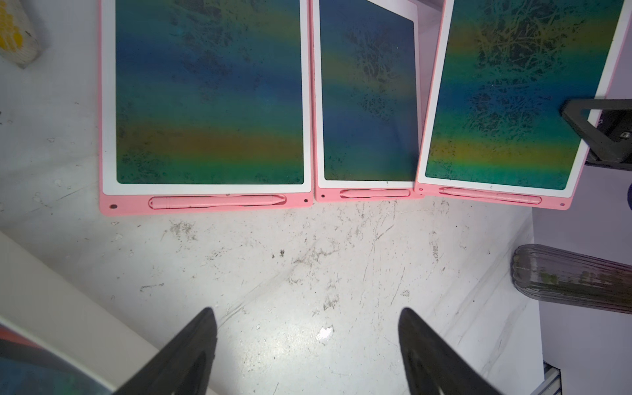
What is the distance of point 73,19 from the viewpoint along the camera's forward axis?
17.4 cm

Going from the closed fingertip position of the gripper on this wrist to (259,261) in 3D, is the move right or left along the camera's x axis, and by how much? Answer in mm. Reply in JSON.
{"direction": "left", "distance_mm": 55}

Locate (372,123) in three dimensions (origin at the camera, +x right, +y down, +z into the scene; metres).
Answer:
(0.083, -0.091, 0.302)

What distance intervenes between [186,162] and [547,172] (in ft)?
1.43

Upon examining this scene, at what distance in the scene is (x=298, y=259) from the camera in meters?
0.25

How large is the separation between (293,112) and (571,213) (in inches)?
25.66

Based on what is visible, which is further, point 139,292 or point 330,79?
point 330,79

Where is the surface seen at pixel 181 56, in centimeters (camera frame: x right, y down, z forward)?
(-12.1, -12.0, 20.5)

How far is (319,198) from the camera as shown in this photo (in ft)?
0.86

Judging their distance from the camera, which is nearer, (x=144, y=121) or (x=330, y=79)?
(x=144, y=121)

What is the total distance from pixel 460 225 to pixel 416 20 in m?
0.33

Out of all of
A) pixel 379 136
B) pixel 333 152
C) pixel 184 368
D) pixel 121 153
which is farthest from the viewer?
pixel 379 136

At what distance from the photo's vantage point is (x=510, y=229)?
18.23 inches

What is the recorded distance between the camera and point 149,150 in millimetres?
191

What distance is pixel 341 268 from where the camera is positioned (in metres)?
0.28

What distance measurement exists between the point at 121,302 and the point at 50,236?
0.07 metres

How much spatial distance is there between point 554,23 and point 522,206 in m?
0.36

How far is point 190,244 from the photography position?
205 mm

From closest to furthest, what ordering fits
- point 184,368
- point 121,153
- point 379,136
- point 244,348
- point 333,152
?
1. point 184,368
2. point 121,153
3. point 244,348
4. point 333,152
5. point 379,136

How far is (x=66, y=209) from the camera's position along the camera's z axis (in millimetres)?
169

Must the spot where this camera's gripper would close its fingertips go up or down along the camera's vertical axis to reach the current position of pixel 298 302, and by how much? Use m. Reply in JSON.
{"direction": "down", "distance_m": 0.063}

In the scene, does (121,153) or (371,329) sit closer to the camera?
(121,153)

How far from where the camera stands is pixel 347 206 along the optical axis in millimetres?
284

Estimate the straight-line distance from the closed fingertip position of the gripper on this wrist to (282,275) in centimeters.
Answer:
15.4

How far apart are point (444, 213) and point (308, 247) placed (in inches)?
9.93

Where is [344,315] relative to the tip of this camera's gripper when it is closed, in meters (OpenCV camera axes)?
(0.040, 0.090, 0.180)

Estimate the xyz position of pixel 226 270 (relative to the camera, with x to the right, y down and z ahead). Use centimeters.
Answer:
(-8.4, 7.0, 21.8)
